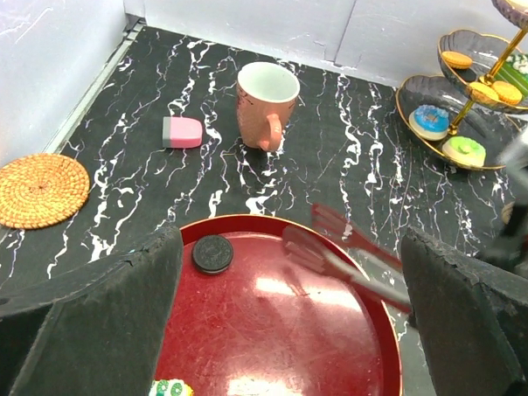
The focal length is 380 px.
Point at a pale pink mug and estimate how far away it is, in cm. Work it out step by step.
Position in the image: (268, 86)
Opposite edges: (251, 147), (274, 63)
Span in the image = sqrt((274 - 251)^2 + (147 - 63)^2) = 87 px
Actual span ≈ 11.8 cm
Distance = focal length * actual span / span in the image = 380 * 11.8 / 87 = 51.5 cm
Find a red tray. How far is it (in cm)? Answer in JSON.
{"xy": [276, 334], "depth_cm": 39.6}
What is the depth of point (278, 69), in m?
0.515
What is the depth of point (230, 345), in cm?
37.9
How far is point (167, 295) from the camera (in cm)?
13.1
